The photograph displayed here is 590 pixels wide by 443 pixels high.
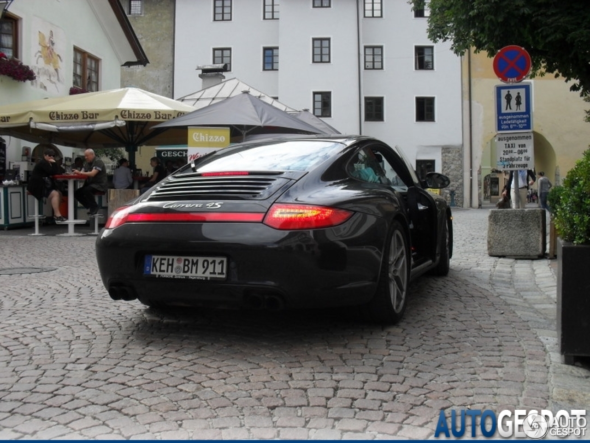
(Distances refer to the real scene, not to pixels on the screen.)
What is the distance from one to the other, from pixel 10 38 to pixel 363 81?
2291 cm

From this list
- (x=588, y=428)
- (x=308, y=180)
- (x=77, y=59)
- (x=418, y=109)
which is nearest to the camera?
(x=588, y=428)

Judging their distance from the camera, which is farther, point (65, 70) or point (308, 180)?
point (65, 70)

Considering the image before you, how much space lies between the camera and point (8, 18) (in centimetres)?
1669

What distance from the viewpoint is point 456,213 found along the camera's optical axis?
2759cm

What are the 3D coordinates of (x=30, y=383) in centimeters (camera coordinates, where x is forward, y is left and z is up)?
(340, 139, -85)

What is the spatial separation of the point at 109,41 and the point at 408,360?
71.4 feet

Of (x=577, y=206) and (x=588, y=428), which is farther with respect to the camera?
(x=577, y=206)

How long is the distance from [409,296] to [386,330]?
4.49 feet

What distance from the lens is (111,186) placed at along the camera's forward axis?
15914 millimetres

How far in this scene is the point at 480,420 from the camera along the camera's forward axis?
9.61ft

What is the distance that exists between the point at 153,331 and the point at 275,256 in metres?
1.28

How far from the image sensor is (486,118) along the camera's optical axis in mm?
36312

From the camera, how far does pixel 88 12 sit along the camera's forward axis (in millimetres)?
21281

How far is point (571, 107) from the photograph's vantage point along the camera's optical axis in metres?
36.2

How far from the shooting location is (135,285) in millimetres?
4082

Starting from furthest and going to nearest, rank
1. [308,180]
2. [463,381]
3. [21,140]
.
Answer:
[21,140] > [308,180] > [463,381]

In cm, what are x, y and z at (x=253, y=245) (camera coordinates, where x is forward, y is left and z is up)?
(374, 24, -14)

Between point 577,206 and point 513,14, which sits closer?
point 577,206

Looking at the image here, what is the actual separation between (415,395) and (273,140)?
8.58 ft

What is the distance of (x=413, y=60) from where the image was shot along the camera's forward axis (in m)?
36.4

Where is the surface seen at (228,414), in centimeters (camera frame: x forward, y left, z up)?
(297, 31, -88)

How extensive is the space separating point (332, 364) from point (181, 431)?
3.83ft
